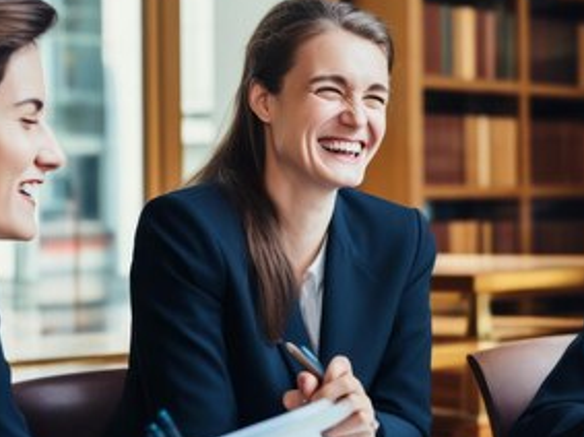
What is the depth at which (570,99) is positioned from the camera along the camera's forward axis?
569cm

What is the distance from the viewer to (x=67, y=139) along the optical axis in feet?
14.4

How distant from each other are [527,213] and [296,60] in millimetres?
3514

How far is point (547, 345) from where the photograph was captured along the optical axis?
2.11 meters

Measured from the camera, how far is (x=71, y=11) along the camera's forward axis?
4370 mm

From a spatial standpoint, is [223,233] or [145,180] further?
[145,180]

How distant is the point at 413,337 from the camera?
2.11m

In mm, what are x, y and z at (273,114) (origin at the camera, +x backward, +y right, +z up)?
(-2142, -28, 161)

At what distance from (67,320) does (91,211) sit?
0.36 m

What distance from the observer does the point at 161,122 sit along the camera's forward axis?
15.0 feet

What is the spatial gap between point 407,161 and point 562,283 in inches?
38.7

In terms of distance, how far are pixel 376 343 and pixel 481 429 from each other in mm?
2074

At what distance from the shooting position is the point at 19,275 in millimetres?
4288

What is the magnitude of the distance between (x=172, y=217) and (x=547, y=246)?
12.2 ft

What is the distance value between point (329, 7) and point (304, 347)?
1.78 ft

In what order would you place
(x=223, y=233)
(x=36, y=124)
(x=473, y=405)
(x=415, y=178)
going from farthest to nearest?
(x=415, y=178) > (x=473, y=405) > (x=223, y=233) > (x=36, y=124)

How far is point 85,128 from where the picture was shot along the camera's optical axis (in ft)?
14.5

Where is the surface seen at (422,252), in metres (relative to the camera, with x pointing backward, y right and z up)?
(-2.17, 0.20, -0.05)

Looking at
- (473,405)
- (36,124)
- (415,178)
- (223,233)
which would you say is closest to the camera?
(36,124)

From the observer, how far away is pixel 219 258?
2.00m

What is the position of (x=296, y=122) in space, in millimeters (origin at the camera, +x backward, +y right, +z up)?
(-2087, 6, 145)

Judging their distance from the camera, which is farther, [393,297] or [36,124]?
[393,297]

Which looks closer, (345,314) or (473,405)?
(345,314)
